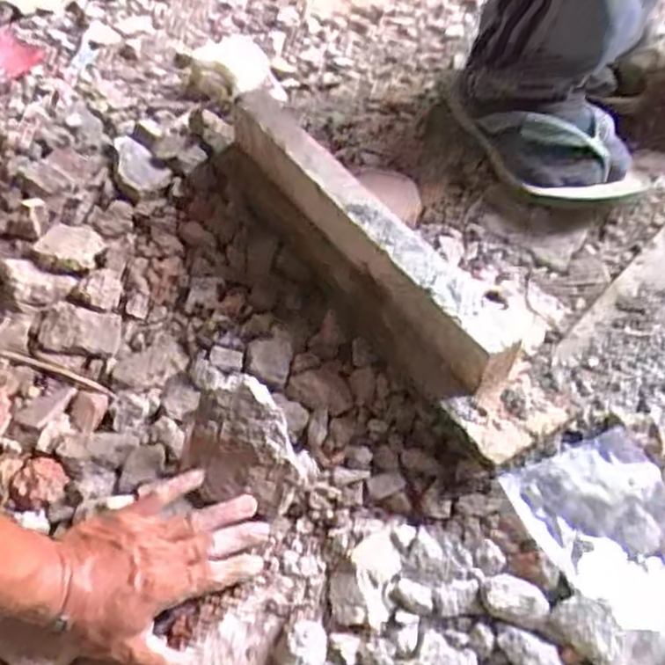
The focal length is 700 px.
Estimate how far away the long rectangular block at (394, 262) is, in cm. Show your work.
Edges: (234, 127), (509, 371)
True span ≈ 33.1 cm
Apparent span = √((509 - 234)² + (371 - 127)²) = 368 px
Distance from the camera = focal length · true span / apparent span = 700 · 33.1 / 368 = 63.0 cm
